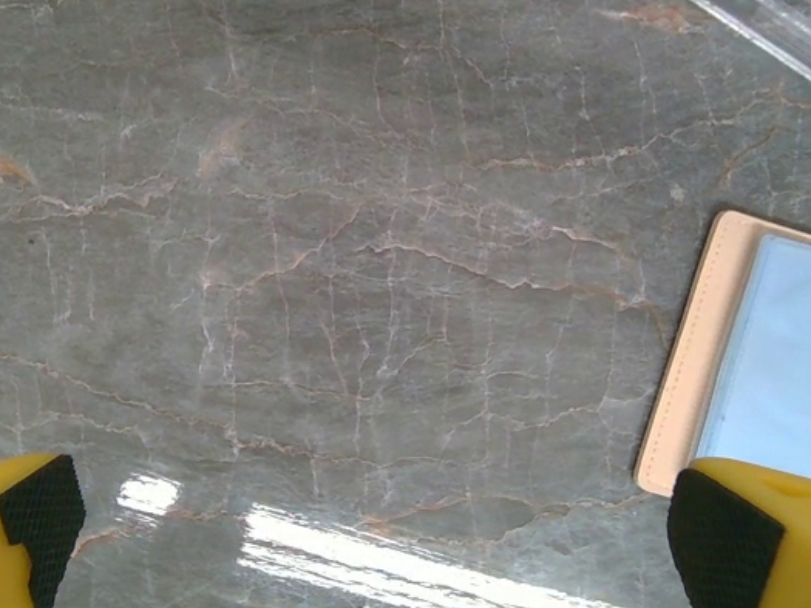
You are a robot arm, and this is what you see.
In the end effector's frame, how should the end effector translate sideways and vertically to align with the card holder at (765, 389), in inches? 5.4 inches right, 2.4 inches down
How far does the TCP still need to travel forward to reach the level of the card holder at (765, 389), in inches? 4.1 inches
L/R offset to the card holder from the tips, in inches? 5.4 inches right
